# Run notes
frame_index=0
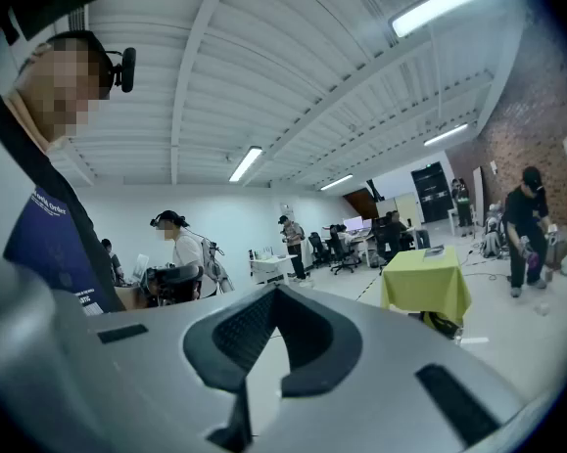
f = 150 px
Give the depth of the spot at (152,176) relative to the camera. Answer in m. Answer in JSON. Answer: {"answer_m": 2.56}
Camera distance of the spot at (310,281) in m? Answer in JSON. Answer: {"answer_m": 3.34}
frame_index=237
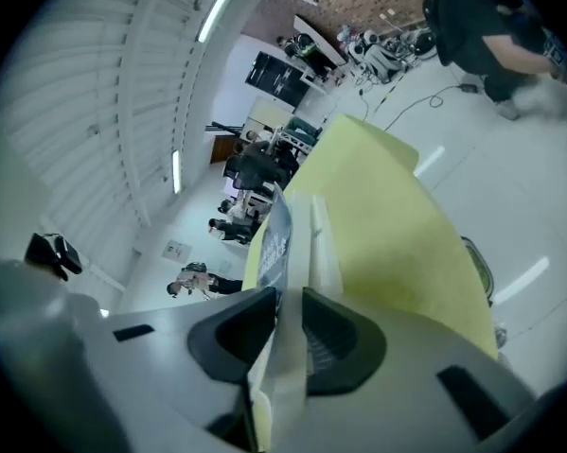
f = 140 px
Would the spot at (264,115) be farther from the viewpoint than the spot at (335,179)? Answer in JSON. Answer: {"answer": true}
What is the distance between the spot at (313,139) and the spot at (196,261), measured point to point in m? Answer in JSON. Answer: {"answer_m": 3.54}
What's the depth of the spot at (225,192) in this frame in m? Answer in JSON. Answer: {"answer_m": 3.35}
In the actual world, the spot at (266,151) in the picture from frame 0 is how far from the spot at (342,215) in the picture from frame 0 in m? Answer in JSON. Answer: {"answer_m": 4.76}
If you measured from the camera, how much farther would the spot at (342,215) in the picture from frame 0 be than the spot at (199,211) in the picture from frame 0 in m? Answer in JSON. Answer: {"answer_m": 3.22}
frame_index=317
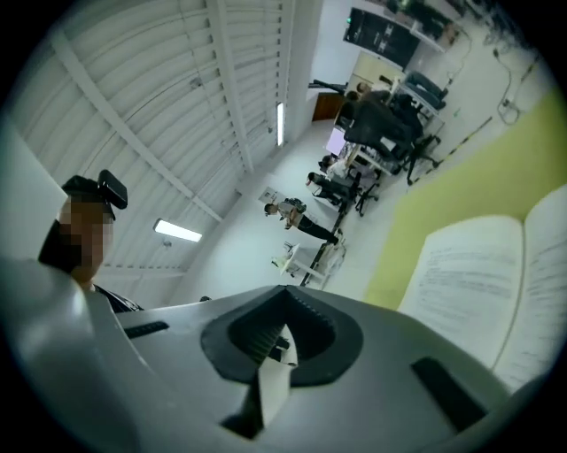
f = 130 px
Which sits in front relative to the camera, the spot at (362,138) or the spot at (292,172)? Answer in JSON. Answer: {"answer": "spot at (362,138)"}
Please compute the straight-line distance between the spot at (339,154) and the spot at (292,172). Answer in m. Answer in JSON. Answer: {"answer_m": 1.50}
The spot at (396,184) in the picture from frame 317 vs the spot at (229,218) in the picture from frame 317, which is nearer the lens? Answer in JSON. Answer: {"answer": "spot at (396,184) in the picture from frame 317"}
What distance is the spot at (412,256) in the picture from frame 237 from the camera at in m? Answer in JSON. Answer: {"answer_m": 0.08}
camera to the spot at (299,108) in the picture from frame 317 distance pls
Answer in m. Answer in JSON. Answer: {"answer_m": 3.19}
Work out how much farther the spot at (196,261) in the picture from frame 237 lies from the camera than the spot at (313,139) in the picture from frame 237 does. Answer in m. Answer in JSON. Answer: {"answer_m": 0.87}
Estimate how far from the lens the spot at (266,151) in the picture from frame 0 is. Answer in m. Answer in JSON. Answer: {"answer_m": 2.77}
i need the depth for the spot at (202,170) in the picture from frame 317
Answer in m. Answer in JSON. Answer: {"answer_m": 2.18}
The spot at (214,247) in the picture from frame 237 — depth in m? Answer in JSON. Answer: {"answer_m": 3.48}
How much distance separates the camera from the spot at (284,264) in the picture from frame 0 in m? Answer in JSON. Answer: {"answer_m": 4.21}
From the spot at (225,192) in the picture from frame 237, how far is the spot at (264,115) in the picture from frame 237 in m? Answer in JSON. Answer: {"answer_m": 3.44}
